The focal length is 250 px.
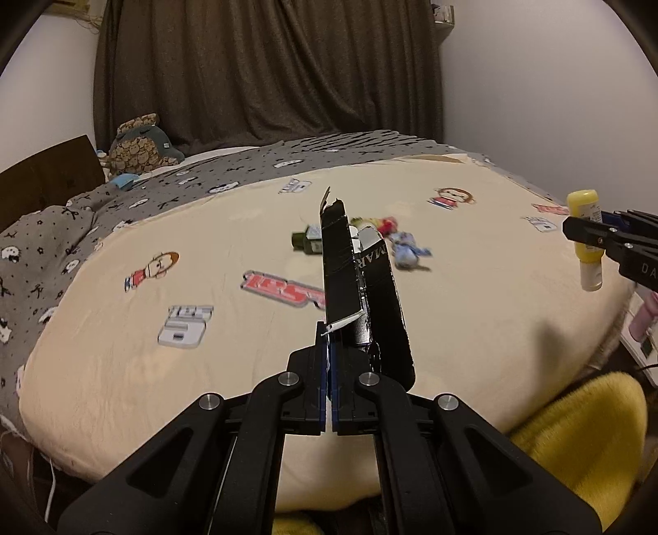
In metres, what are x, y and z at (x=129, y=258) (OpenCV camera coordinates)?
(-0.418, -0.014, 0.409)

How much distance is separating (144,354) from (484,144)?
1.953 metres

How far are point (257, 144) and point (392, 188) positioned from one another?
1.186 meters

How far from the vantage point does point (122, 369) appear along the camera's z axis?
198 mm

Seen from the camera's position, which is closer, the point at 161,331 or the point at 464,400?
the point at 464,400

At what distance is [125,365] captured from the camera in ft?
0.667

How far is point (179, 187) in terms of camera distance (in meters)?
0.767

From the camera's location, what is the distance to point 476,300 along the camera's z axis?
24.2 centimetres

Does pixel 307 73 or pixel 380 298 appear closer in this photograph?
pixel 380 298

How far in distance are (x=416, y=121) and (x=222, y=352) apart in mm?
1939

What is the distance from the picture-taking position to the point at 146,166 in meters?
1.228

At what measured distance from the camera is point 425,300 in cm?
25.5

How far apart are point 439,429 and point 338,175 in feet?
2.024

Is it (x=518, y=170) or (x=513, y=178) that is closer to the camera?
(x=513, y=178)

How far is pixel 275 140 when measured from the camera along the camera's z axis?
138.5 cm

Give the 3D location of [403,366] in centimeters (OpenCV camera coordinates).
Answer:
(3.4, 4.6, 10.6)

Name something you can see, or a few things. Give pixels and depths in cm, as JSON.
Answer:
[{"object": "cream bedspread", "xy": [164, 390], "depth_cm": 18.4}, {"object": "long black carton", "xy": [354, 289], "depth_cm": 11.0}]

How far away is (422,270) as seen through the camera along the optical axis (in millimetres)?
293
